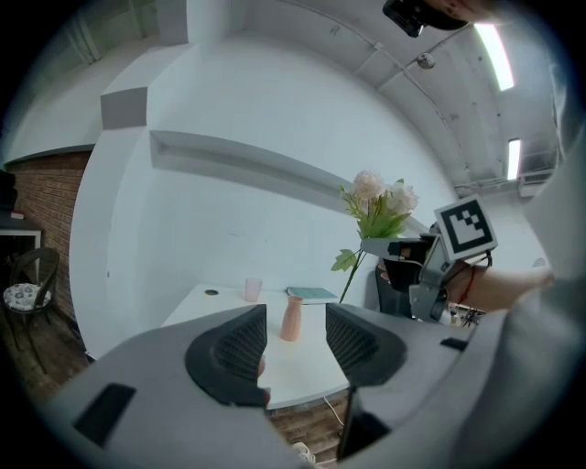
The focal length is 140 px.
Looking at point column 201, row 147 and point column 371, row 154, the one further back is point column 371, row 154.
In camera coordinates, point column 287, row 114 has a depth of 67 cm.
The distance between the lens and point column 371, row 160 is 90 cm.
